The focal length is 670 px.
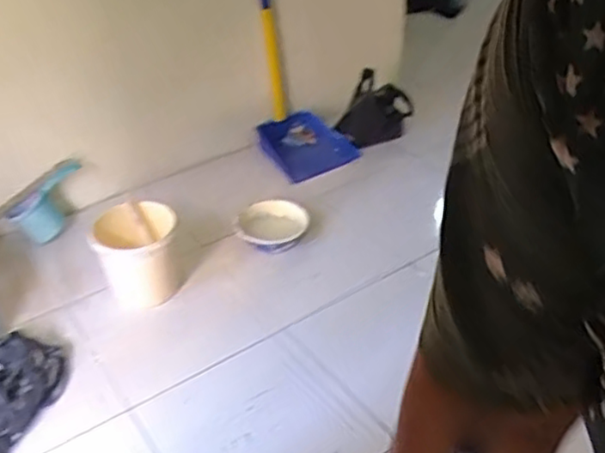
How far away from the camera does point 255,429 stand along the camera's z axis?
1302 millimetres

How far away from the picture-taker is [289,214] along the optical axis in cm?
180.2

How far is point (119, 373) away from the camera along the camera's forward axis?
1.401 meters

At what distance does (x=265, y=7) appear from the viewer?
1.959m

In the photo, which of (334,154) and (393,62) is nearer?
(334,154)

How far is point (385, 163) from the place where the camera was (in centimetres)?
204.2

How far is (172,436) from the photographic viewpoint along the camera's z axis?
1.280m

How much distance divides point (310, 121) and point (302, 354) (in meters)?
0.946

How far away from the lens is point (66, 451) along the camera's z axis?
1.251 metres

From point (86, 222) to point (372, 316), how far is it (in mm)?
912

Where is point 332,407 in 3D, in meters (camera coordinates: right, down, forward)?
(0.060, 0.366, 1.350)

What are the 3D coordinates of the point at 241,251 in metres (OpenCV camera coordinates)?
(-0.157, 0.065, 1.713)

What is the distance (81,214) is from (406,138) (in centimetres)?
102.7

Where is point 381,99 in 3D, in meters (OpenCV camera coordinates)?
(0.252, -0.406, 2.134)

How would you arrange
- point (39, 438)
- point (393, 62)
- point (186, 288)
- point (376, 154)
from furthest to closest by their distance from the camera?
point (393, 62)
point (376, 154)
point (186, 288)
point (39, 438)

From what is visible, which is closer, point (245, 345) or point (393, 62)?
point (245, 345)

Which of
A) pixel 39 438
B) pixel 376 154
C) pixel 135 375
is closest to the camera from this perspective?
pixel 39 438

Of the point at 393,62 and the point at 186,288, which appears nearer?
the point at 186,288

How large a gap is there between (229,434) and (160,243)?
0.454m

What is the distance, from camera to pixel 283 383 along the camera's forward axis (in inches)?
54.78

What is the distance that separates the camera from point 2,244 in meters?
1.684

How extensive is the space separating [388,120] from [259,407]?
111.6 cm

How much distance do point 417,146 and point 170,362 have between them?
1092 millimetres
